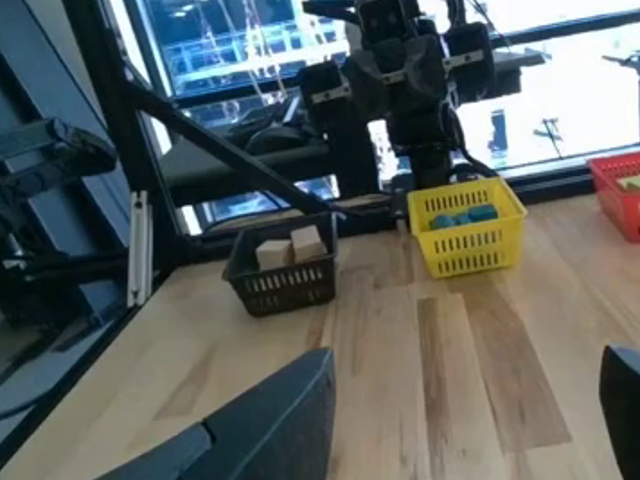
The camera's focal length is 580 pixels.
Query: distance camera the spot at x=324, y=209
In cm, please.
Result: 76.4 cm
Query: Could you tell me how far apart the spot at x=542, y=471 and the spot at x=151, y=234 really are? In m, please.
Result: 0.584 m
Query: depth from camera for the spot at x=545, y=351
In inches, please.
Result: 16.9 in
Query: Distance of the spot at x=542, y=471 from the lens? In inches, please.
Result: 12.5 in
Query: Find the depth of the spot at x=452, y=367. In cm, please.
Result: 44.1 cm
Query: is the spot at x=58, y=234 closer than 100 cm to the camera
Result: No
